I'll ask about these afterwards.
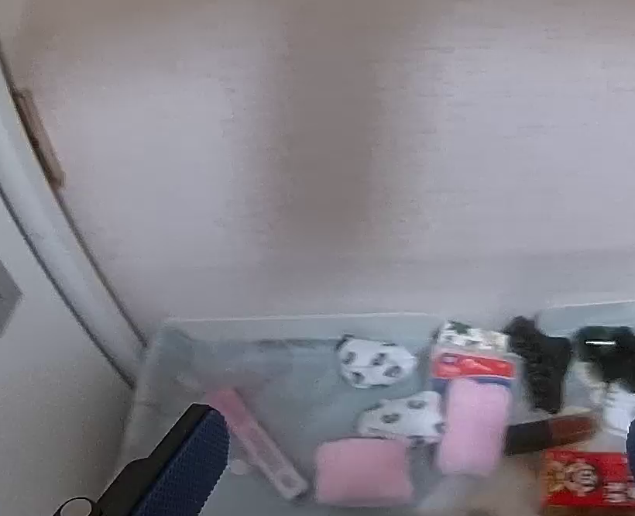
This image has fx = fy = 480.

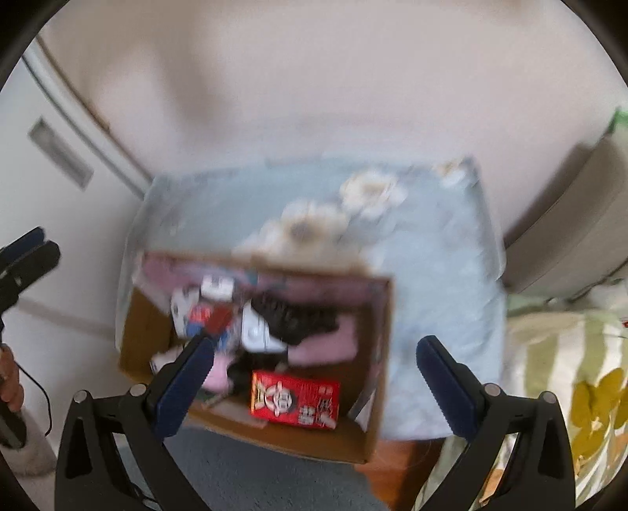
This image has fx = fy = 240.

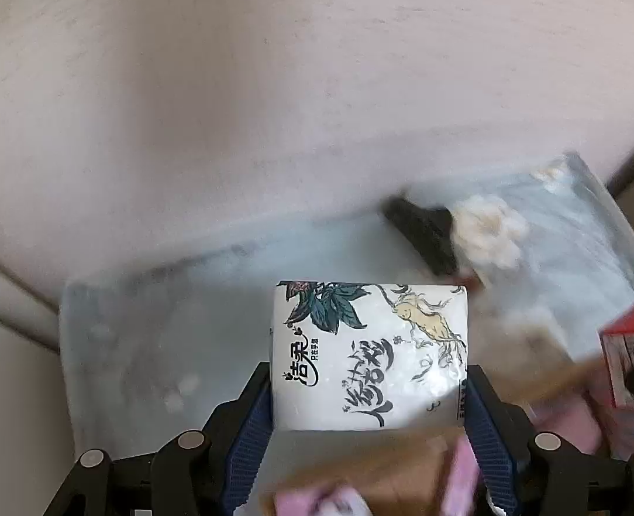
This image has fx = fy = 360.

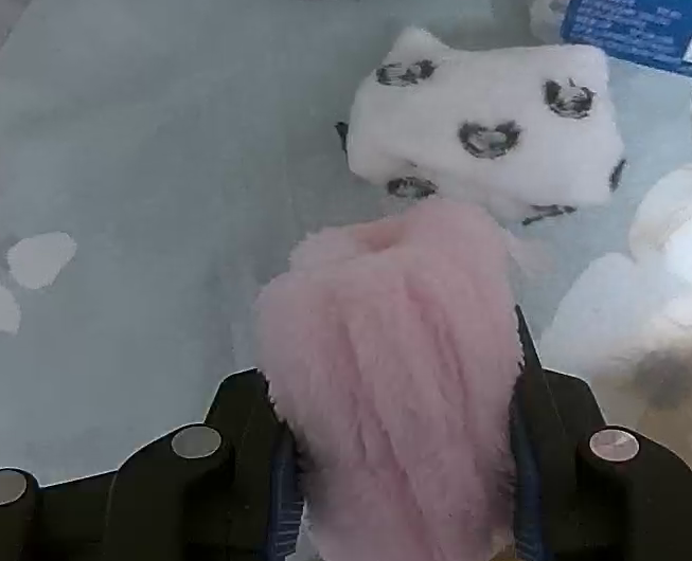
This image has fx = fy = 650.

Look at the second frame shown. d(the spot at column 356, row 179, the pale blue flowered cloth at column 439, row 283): 222 mm.
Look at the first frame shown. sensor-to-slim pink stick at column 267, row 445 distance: 401 mm.
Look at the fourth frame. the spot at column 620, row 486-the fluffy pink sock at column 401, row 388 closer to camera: The spot at column 620, row 486.
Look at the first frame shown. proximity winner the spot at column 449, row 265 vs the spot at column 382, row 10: The spot at column 382, row 10.
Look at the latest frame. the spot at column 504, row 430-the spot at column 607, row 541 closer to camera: The spot at column 607, row 541.
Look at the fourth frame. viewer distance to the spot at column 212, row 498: 81 mm.
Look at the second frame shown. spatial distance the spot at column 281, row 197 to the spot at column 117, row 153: 372 mm.
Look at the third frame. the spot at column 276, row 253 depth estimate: 356 mm.
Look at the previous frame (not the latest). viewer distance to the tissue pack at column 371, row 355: 104 mm.
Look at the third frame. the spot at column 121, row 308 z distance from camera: 331 mm.
